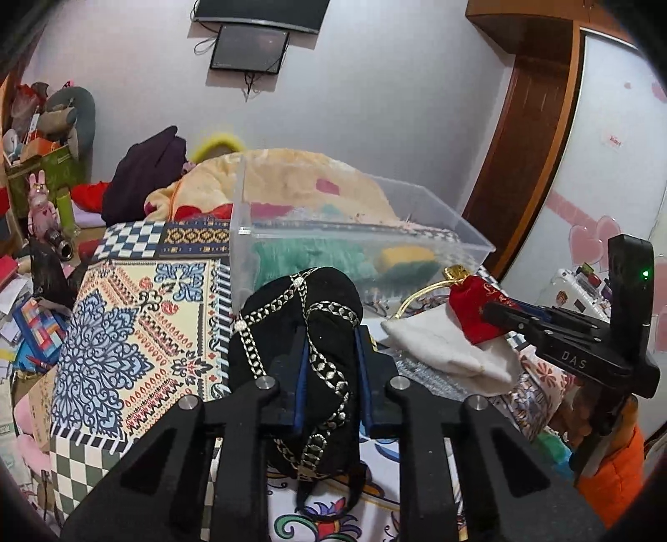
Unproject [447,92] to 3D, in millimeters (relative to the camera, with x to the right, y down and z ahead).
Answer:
(884, -1381, 1508)

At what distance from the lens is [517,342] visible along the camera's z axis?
0.796 feet

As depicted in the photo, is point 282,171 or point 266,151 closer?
point 282,171

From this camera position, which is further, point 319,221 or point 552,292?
point 552,292

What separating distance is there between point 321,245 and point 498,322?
156 mm

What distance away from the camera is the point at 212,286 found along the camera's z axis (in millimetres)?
207

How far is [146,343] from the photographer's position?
144mm

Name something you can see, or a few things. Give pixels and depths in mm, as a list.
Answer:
- white fabric bag (442,350): 164 mm
- patterned bed cover (125,325): 148 mm
- green cloth (309,259): 179 mm
- black pouch (300,317): 123 mm

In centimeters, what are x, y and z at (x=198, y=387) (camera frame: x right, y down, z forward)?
(-8.7, 7.6, 13.5)

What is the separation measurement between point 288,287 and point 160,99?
162.3cm

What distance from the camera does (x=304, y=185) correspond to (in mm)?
301

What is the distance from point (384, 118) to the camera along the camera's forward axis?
1541 mm

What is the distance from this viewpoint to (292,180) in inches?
11.56

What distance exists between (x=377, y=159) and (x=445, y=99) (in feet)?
2.566

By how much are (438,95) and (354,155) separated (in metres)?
0.860

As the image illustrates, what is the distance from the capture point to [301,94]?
128.4 cm

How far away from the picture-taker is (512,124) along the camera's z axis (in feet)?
5.186

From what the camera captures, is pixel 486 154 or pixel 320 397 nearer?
pixel 320 397
